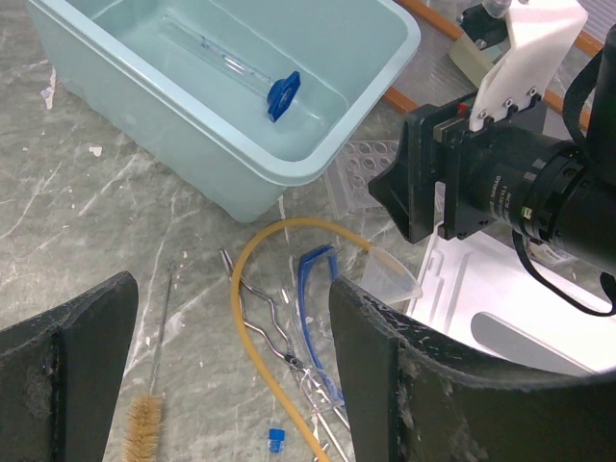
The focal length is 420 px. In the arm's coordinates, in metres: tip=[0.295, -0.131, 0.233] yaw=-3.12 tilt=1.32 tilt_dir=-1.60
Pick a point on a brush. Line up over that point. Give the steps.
Brush: pixel (143, 425)
Spot straight below the gripper: (181, 362)
Offset right in the picture: about -0.025 m
Offset up in the picture: about -0.049 m
Picture right, in the arm's axes = (cos(yaw), sin(yaw)) = (cos(-3.12), sin(-3.12)) = (-1.000, -0.022)
Picture up, in the arm's axes = (-sin(yaw), cos(yaw)) = (0.022, -1.000)
Move = offset right * picture right + offset up * picture up = -0.025 * (-1.000, -0.022) + (-0.049) * (0.022, -1.000) = (0.024, 0.050) m
Target = tip + move = (0.295, -0.131) + (0.024, 0.050) = (0.319, -0.081) m
Distance to move = sqrt(0.024^2 + 0.050^2) = 0.055 m
Lined up already (within 0.02 m)? 0.055 >= 0.02, so no
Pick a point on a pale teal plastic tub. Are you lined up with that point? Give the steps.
Pale teal plastic tub: pixel (186, 111)
Spot straight below the gripper: (181, 362)
Offset right in the picture: about -0.020 m
Offset up in the picture: about 0.136 m
Picture right, in the arm's axes = (cos(yaw), sin(yaw)) = (cos(-3.12), sin(-3.12)) = (-1.000, -0.022)
Picture up, in the arm's axes = (-sin(yaw), cos(yaw)) = (0.022, -1.000)
Move = offset right * picture right + offset up * picture up = -0.020 * (-1.000, -0.022) + 0.136 * (0.022, -1.000) = (0.023, -0.136) m
Target = tip + move = (0.295, -0.131) + (0.023, -0.136) = (0.318, -0.267) m
Distance to move = sqrt(0.023^2 + (-0.136)^2) = 0.138 m
Lined up (within 0.02 m)? 0.138 >= 0.02, so no
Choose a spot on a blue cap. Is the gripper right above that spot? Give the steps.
Blue cap: pixel (285, 87)
Spot straight below the gripper: (181, 362)
Offset right in the picture: about 0.079 m
Offset up in the picture: about 0.265 m
Picture right, in the arm's axes = (cos(yaw), sin(yaw)) = (cos(-3.12), sin(-3.12)) = (-1.000, -0.022)
Picture up, in the arm's axes = (-sin(yaw), cos(yaw)) = (0.022, -1.000)
Move = offset right * picture right + offset up * picture up = 0.079 * (-1.000, -0.022) + 0.265 * (0.022, -1.000) = (-0.073, -0.267) m
Target = tip + move = (0.295, -0.131) + (-0.073, -0.267) = (0.222, -0.398) m
Distance to move = sqrt((-0.073)^2 + (-0.267)^2) = 0.277 m
Lined up (within 0.02 m)? 0.277 >= 0.02, so no
